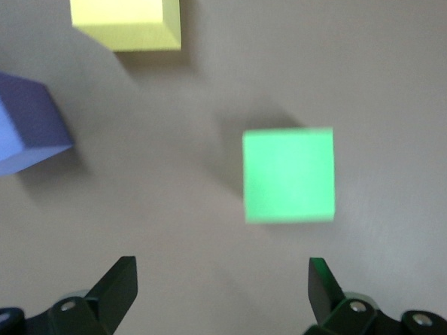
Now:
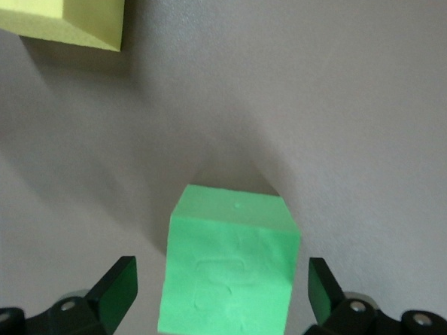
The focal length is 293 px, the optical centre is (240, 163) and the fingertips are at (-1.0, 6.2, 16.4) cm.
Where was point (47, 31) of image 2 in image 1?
[139, 40]
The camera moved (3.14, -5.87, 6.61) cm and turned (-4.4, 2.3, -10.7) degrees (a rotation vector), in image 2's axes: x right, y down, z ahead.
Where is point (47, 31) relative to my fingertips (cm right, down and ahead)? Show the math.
Same point in image 1: (139, 40)
Lens distortion: small
Corrected for the turn = (139, 40) rotated by (4.4, -2.3, 10.7) degrees = (150, -8)
Disparity in x = 150 - 47 = 103 px
Pixels from centre = 150 - 240 = -90 px
Depth = (focal length * move right - pixels from centre * move ahead) / disparity = (293 * 3.14 - (-90) * 6.61) / 103 = (920.02 - (-594.9)) / 103 = 1514.92 / 103 = 14.7 cm
Right of the camera ~ -9.8 cm
Down from the camera ~ -6.7 cm
From the fingertips = (right, down, depth) - fingertips = (-9.8, -6.7, 14.7) - (-1.0, 6.2, 16.4) = (-8.8, -12.9, -1.7) cm
Between the fingers? no
